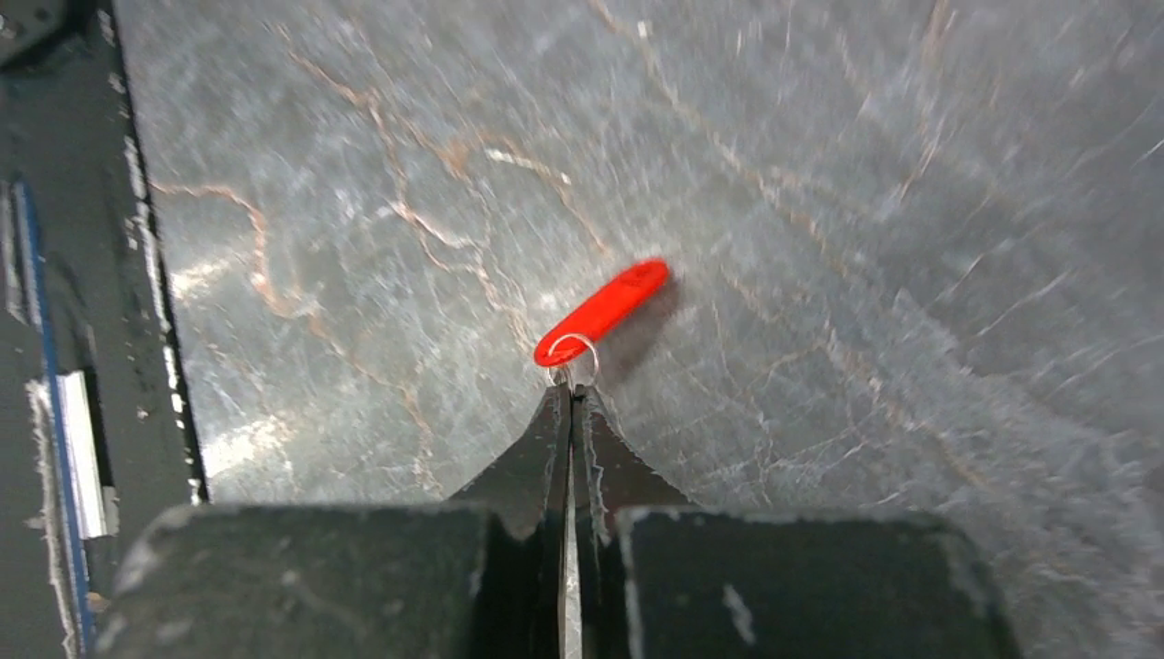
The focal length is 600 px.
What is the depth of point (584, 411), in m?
0.13
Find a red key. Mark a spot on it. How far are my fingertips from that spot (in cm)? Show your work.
Where the fingertips would meet: at (572, 398), depth ≈ 15.0 cm
Red key: at (640, 280), depth ≈ 17.6 cm
Forward = object depth - fingertip depth = 17.6 - 15.0 = 2.6 cm
Right of the fingertips ≈ 2.0 cm
Down from the fingertips ≈ -3.2 cm
Total distance = √(forward² + right² + down²) = √(2.6² + 2.0² + (-3.2)²) = 4.6 cm
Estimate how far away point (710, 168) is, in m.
0.18
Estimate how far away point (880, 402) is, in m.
0.16
